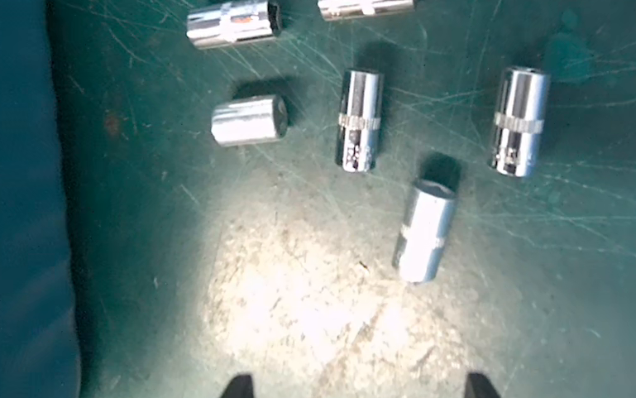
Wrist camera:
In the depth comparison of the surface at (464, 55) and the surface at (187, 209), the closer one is the surface at (464, 55).
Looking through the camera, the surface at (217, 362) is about 0.195 m away.
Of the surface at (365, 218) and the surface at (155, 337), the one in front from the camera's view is the surface at (365, 218).
